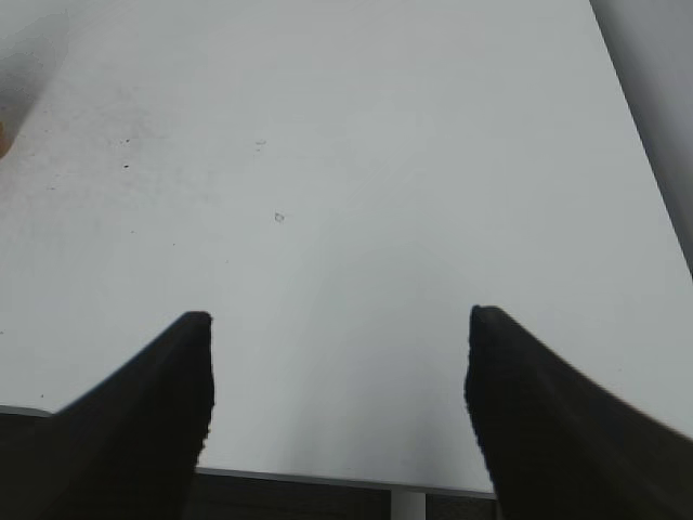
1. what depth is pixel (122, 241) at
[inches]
Its depth is about 15.5 inches.
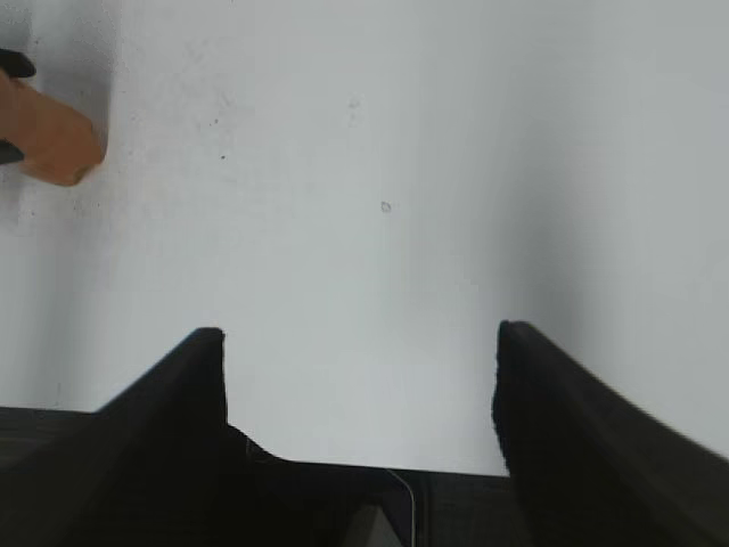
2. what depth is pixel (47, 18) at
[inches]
Its depth is about 19.2 inches.
